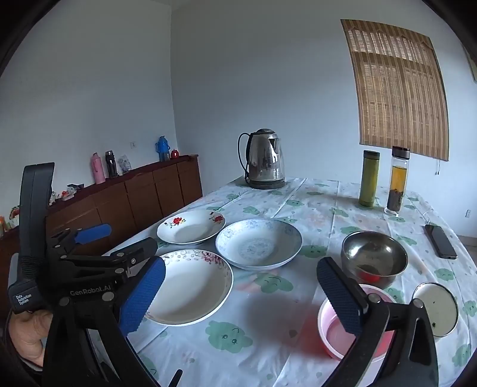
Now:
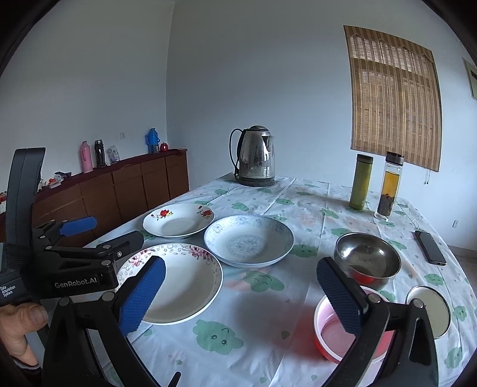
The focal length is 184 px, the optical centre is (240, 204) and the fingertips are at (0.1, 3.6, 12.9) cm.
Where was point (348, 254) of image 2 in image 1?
[355, 252]
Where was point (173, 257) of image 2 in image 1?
[186, 263]
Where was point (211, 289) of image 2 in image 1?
[222, 292]
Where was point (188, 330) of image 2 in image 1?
[201, 331]
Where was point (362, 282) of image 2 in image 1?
[368, 281]
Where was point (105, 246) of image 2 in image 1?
[118, 254]
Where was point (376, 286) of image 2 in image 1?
[383, 284]
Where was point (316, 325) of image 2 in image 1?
[320, 325]
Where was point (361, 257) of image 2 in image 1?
[369, 256]
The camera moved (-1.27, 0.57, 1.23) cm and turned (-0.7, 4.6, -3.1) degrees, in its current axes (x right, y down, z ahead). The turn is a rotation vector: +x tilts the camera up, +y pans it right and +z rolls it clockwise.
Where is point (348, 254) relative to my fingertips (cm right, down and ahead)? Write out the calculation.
In image 1: (355, 252)
Lens distortion: too large to triangulate
Depth by eye ≈ 28.5 cm
Right of the camera ≈ 19.7 cm
Down from the camera ≈ 9.0 cm
Offset = (right, down, depth) - fingertips = (19.7, 9.0, 28.5) - (0.1, 3.6, 12.9) = (19.6, 5.4, 15.6) cm
Between the fingers? no
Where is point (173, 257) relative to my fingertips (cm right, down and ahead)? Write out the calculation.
In image 1: (186, 263)
Lens distortion: small
With the camera's turn undone = (186, 263) rotated by (0.7, -4.6, 3.1) degrees = (167, 259)
Disparity in x = 167 - 173 = -6 px, too small to triangulate
Depth by eye ≈ 31.2 cm
Right of the camera ≈ -12.2 cm
Down from the camera ≈ 9.8 cm
Offset = (right, down, depth) - fingertips = (-12.2, 9.8, 31.2) - (0.1, 3.6, 12.9) = (-12.3, 6.2, 18.3) cm
Between the fingers? no
